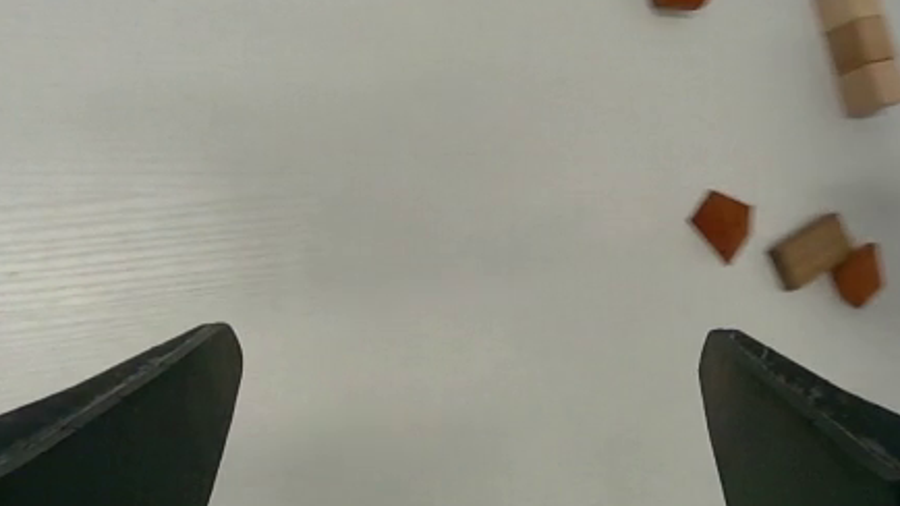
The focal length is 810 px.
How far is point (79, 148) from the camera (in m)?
0.358
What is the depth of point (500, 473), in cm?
41.9
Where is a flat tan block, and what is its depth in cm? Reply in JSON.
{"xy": [809, 249], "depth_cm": 51.4}
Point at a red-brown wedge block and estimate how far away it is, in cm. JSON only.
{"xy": [722, 225], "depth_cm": 49.3}
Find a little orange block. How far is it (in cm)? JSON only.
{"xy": [857, 276], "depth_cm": 52.7}
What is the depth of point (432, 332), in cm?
41.5
